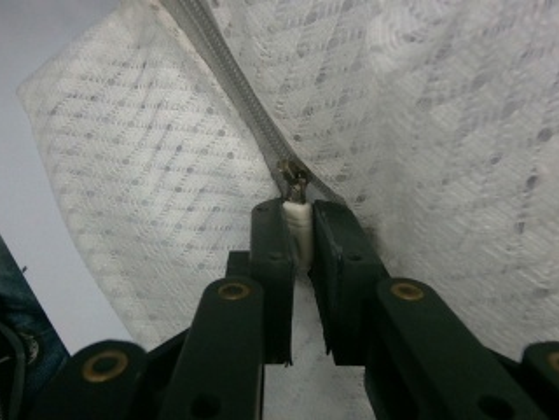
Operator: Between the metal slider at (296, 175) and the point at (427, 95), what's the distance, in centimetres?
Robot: 4.5 centimetres
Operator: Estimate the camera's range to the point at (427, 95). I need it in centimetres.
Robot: 11.2 centimetres
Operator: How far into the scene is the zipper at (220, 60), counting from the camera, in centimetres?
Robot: 11.5 centimetres
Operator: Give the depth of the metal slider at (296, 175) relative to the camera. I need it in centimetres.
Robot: 10.8 centimetres
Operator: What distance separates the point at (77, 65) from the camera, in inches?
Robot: 5.1 inches
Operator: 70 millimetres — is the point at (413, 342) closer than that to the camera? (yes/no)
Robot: yes
